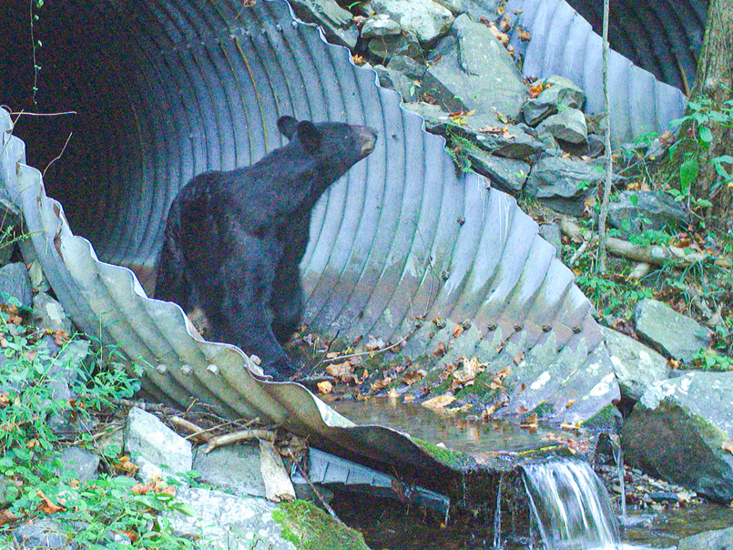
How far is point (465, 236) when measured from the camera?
588 cm

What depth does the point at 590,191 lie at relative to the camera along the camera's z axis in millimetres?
6533

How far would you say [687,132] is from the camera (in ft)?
21.5

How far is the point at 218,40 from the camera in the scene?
22.1 ft

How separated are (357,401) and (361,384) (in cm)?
27

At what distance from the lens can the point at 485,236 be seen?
19.0 feet

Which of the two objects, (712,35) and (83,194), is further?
(83,194)

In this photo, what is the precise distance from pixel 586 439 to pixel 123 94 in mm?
5073

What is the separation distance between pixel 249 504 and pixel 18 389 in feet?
3.85

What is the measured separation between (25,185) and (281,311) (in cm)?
223

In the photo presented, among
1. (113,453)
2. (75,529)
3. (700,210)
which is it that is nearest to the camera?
(75,529)

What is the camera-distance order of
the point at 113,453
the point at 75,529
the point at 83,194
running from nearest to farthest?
the point at 75,529, the point at 113,453, the point at 83,194

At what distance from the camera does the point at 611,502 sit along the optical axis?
176 inches

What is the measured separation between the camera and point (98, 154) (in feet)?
26.0

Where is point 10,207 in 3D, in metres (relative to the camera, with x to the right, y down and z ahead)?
(-1.94, -0.37, 4.59)

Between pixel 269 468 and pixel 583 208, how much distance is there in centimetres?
346

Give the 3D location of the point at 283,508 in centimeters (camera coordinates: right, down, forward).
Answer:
(-37, 103, 383)

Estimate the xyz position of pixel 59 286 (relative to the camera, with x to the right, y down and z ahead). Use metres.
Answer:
(-1.67, 0.06, 4.61)

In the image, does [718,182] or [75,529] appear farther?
[718,182]

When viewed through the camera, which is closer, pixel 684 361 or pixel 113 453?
pixel 113 453

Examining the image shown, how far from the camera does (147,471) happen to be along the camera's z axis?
390cm

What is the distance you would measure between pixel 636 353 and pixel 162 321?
302 centimetres

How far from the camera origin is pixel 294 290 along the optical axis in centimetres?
632
